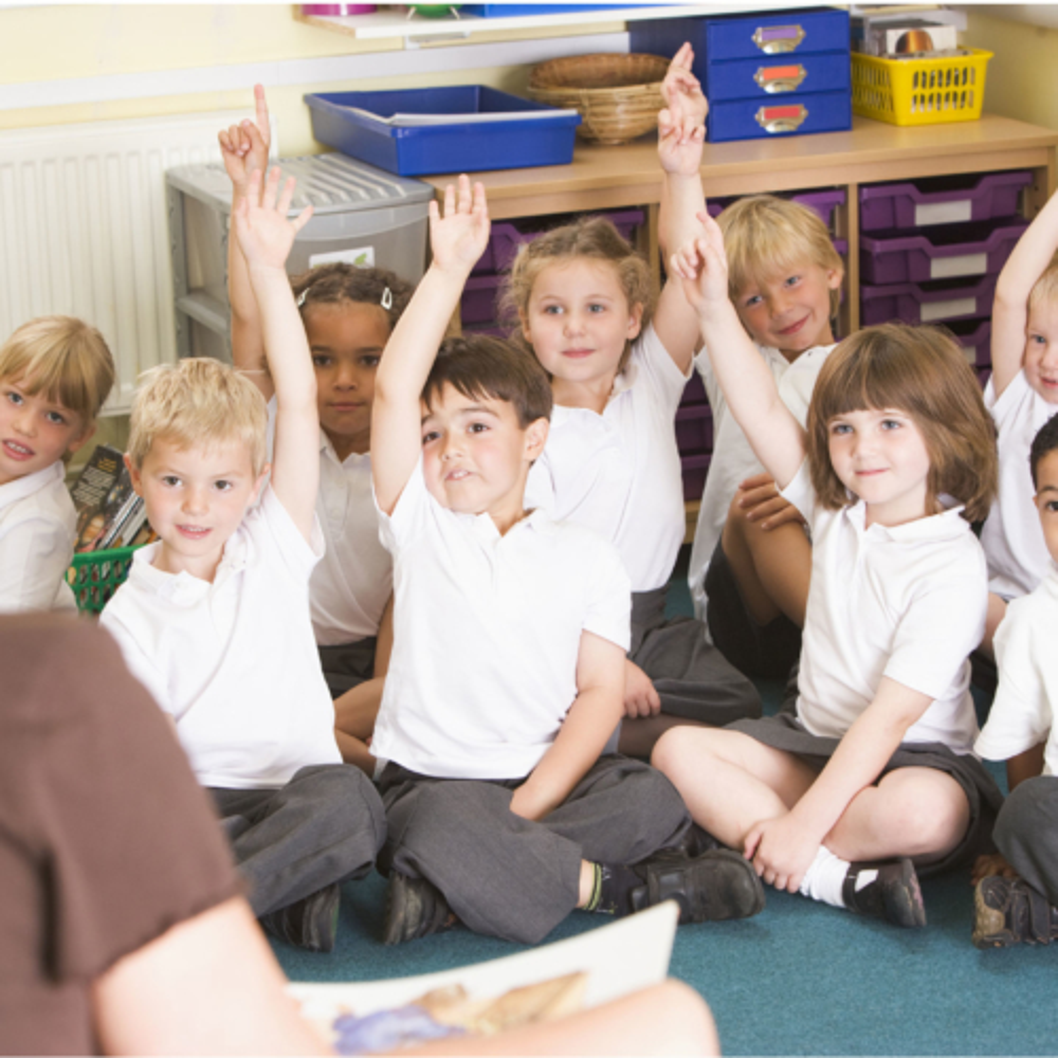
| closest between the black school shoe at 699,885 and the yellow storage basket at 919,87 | the black school shoe |
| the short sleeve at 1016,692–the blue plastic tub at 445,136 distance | 1.24 m |
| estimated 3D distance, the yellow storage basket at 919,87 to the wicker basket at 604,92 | 0.50 m |
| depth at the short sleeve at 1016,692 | 2.46 m |
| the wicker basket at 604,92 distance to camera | 3.36 m |
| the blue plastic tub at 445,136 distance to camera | 3.20 m |
